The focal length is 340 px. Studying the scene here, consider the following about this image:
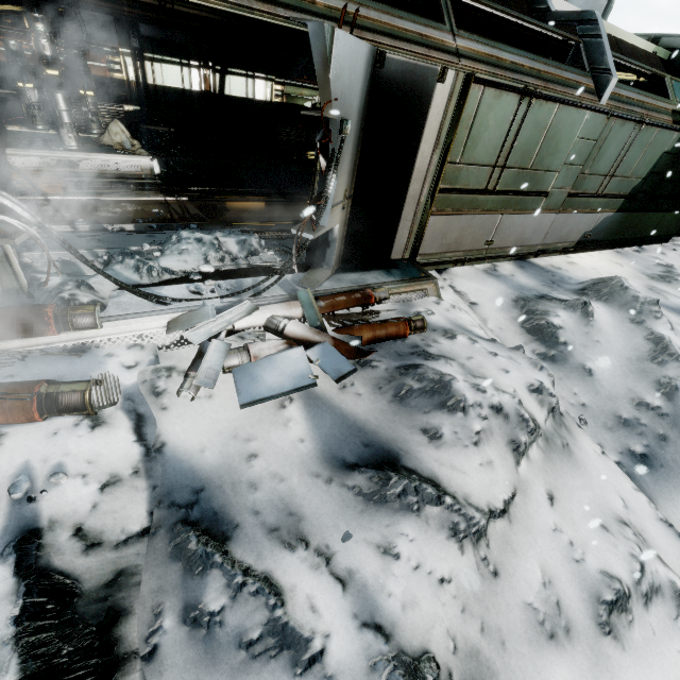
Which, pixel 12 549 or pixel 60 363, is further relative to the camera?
pixel 60 363

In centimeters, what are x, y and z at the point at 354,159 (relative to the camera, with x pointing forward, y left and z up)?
(436, -18, 231)

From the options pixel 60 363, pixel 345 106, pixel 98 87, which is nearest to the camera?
pixel 60 363

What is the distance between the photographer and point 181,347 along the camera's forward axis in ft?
12.7

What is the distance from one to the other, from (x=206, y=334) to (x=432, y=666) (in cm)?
320

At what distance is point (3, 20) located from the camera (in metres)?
7.53

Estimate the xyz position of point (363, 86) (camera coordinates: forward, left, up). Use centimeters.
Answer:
(382, -27, 285)

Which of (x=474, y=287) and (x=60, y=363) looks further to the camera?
(x=474, y=287)

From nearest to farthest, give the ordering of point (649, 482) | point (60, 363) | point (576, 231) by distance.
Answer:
1. point (60, 363)
2. point (649, 482)
3. point (576, 231)

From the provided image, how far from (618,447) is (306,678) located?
4.65 m

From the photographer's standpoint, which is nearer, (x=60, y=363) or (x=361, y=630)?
(x=361, y=630)

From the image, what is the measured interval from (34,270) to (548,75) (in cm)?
808

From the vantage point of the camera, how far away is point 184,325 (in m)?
3.71

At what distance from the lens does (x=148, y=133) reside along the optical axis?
9070 mm

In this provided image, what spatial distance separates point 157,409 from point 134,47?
10.5 m

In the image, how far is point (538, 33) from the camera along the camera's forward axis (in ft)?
21.1

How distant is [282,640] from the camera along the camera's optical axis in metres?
2.02

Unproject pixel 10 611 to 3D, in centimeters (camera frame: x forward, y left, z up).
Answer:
(171, 166, -137)

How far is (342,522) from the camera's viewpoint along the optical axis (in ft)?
8.75

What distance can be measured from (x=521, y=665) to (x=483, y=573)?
618 mm

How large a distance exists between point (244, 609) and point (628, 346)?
636 cm

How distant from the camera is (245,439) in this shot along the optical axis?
10.5 ft

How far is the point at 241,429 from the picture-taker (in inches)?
129
